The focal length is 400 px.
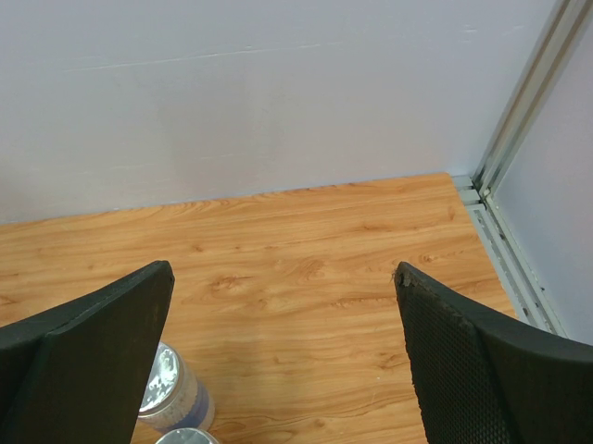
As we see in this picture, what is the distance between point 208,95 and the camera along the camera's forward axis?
18.69 inches

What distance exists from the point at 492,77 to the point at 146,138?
1.477 feet

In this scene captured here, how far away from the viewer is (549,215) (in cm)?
52.8

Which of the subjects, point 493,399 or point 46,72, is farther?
point 46,72

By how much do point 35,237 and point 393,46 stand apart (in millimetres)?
563

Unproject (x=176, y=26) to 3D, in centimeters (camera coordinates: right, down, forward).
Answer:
(-12.3, -20.1, 40.4)

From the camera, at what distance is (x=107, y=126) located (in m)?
0.489

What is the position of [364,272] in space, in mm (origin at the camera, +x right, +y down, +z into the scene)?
(91, 68, 535)

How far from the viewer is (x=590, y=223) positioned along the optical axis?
0.462 metres

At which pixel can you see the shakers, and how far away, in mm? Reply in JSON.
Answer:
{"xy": [170, 388], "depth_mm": 310}

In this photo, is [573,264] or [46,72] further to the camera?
[573,264]

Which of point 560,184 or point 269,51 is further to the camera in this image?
point 560,184

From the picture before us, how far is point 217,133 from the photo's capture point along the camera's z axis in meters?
0.520

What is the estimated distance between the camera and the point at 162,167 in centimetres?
55.4

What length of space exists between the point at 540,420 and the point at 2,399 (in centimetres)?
8.7

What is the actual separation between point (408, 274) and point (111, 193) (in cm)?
55.0

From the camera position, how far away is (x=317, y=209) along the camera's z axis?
0.600 metres

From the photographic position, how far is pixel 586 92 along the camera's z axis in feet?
1.444
